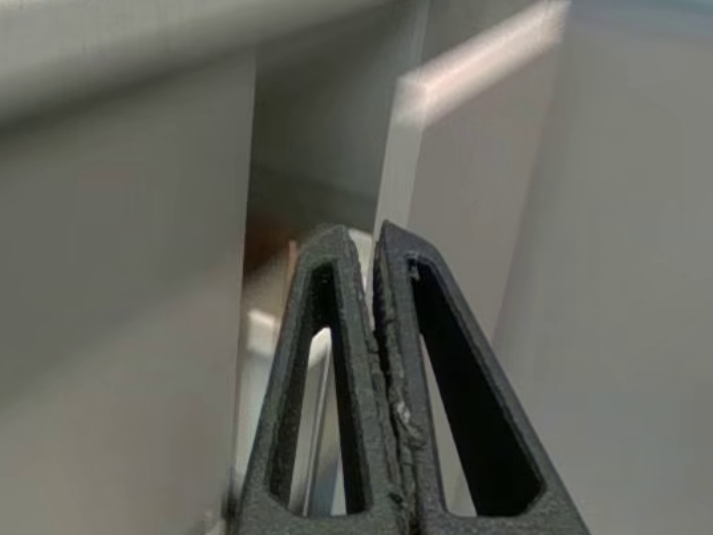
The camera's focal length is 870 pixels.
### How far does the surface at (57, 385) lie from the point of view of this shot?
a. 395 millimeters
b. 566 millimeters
a

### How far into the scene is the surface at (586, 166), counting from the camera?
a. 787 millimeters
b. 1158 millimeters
a

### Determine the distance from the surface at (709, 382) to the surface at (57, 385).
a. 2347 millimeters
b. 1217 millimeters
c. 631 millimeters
c

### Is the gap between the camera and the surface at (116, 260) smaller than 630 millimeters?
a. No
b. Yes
b

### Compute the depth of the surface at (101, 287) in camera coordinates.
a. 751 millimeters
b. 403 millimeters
b

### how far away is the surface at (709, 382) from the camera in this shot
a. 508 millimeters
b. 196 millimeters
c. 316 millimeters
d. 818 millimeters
d

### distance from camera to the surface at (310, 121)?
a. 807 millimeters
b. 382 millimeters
a

